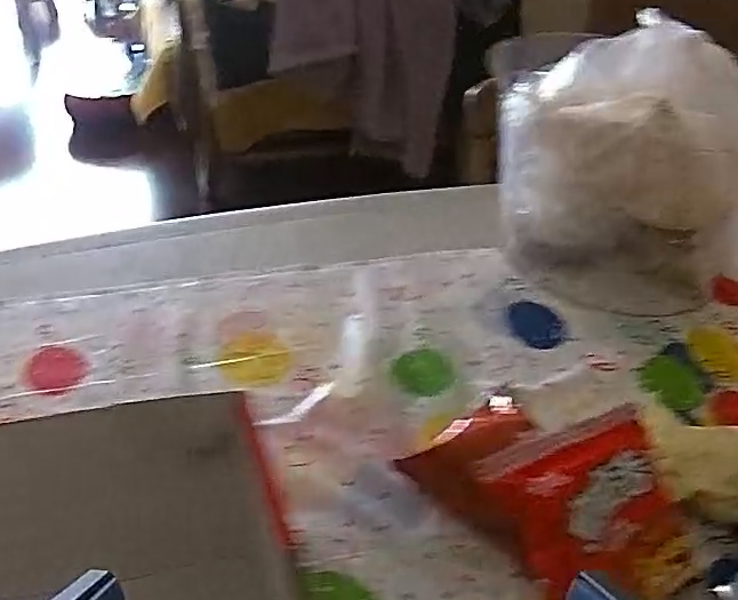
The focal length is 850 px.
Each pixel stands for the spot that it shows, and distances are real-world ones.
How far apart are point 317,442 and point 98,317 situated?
0.192 m

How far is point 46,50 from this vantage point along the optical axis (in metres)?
3.407

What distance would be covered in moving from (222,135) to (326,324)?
161.1cm

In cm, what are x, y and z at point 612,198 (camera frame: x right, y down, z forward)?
(17.0, -7.3, 58.3)

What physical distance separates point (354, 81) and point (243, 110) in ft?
0.916

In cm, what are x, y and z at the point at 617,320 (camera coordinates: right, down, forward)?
(17.6, 1.3, 59.1)

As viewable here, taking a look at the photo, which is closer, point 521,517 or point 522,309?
point 521,517

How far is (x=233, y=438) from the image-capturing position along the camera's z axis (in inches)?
14.06

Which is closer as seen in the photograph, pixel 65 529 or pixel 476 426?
pixel 65 529

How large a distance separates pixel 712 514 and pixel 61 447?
0.331 metres

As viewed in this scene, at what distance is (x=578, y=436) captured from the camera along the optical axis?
1.342ft

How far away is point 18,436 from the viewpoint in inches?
12.90

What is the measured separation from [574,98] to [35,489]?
406 mm

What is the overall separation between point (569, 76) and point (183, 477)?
1.196 feet

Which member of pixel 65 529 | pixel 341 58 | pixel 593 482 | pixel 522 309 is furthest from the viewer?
pixel 341 58

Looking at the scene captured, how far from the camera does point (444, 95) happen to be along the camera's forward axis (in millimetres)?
2077

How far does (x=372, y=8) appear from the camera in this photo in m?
1.889

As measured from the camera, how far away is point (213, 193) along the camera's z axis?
2187 millimetres

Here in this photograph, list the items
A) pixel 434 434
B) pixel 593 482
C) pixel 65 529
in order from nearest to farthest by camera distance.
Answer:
1. pixel 65 529
2. pixel 593 482
3. pixel 434 434

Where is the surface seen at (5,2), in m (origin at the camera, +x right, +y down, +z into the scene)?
(-1.690, -1.432, 3.615)

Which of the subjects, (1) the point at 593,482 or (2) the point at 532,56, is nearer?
(1) the point at 593,482

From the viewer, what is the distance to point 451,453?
1.413 feet

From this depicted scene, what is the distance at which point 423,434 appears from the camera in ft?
1.596
